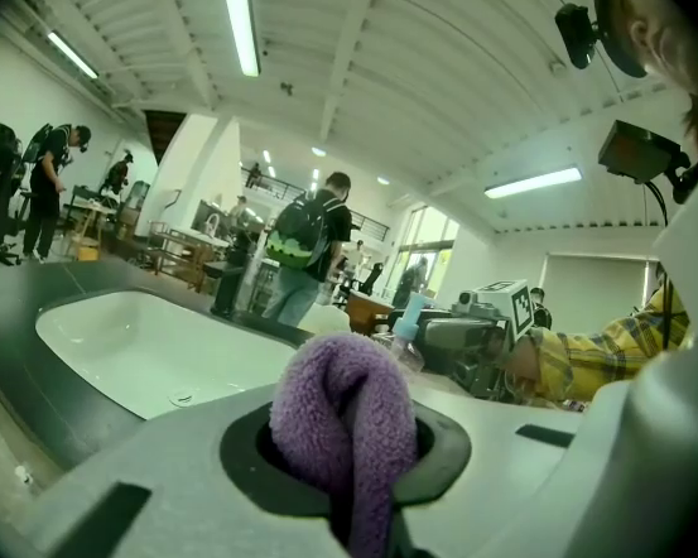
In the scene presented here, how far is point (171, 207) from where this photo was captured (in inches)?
94.62

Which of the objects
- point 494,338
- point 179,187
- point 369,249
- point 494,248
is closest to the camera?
point 494,338

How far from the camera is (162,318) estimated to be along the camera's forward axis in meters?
0.31

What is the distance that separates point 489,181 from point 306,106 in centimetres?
278.3

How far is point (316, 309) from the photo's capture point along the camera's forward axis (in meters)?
2.21

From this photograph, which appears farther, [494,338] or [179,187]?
[179,187]

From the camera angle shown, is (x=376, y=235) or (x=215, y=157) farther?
(x=376, y=235)

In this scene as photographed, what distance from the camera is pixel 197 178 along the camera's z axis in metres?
2.08

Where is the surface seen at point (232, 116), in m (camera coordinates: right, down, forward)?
(-1.714, -2.485, 2.073)

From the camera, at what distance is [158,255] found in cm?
184.5

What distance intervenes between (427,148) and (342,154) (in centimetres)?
122.0

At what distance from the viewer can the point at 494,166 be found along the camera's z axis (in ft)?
6.27

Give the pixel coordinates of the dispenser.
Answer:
(409, 323)

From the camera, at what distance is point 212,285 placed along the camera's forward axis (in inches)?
94.32

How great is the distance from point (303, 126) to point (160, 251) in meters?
2.70

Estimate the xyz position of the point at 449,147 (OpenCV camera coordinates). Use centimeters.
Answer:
(131.3, -168.1, 202.8)

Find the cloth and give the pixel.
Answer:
(346,404)

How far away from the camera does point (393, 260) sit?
5388mm

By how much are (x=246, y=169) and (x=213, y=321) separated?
19.854 ft
